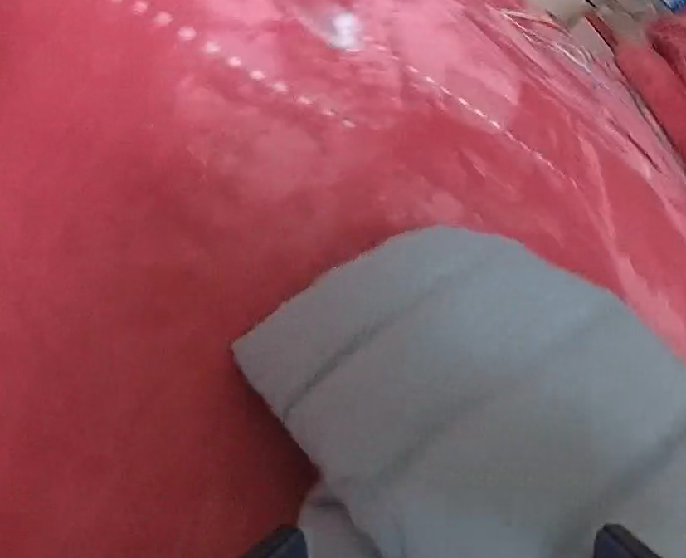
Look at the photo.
Query: Tell me the distance between the spot at (221,438) and the spot at (673,46). Use m. Use a full sentence.
Result: Measured point to point, the spot at (221,438) and the spot at (673,46) are 1.304 m apart.
Query: What's the depth of the spot at (337,23) in this frame, in m? Use a full sentence.
Result: The camera is separated from the spot at (337,23) by 0.442 m.
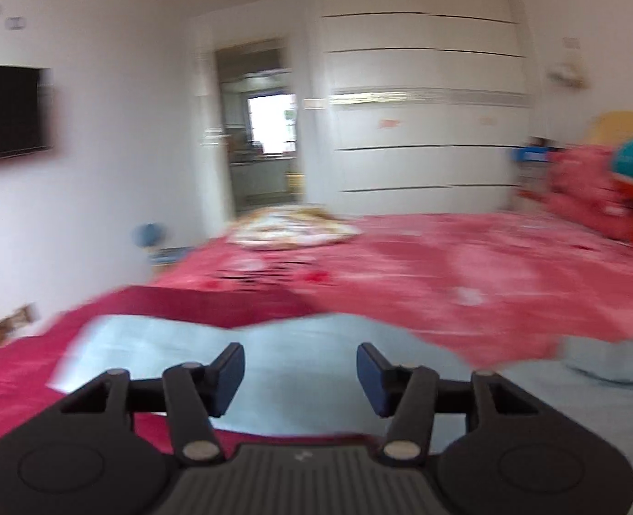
Query: Tell me the distance between the spot at (429,324) and the spot at (47,304). Use m. Use a full sentence.
Result: Measured point to point, the spot at (429,324) and the spot at (47,304) are 1.613 m apart.
Query: What's the depth of the spot at (538,252) in this frame, in m? Use a full sentence.
Result: The camera is separated from the spot at (538,252) by 0.800 m.
